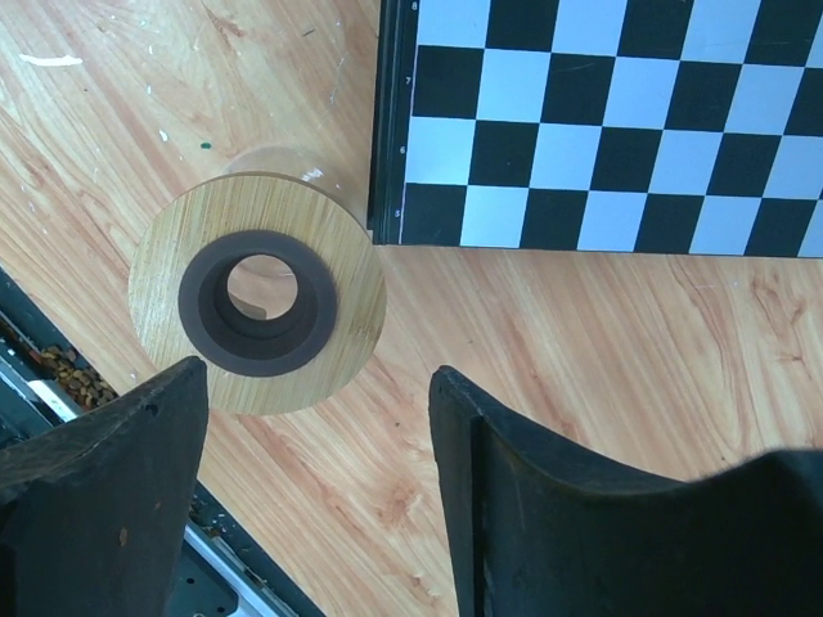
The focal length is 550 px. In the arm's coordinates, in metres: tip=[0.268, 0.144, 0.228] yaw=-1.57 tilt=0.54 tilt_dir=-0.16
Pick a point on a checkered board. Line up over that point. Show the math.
Checkered board: at (599, 125)
Where the gripper would land: (309, 293)
Error right in the image: about 0.165 m
Error up in the image: about 0.056 m
Image right, in the arm's axes = (cos(yaw), sin(yaw)) = (cos(-1.57), sin(-1.57)) = (0.001, -1.000)
Image up, in the arm's axes = (-sin(yaw), cos(yaw)) = (1.000, 0.001)
Move = error right * image right + error up * image up = 0.165 * (0.001, -1.000) + 0.056 * (1.000, 0.001) = (0.056, -0.165) m
Goal = tip + move = (0.268, 0.144) + (0.056, -0.165) = (0.324, -0.021) m
Distance to move = sqrt(0.056^2 + (-0.165)^2) = 0.174 m
Lined up to begin with (within 0.02 m)? 0.174 >= 0.02, so no
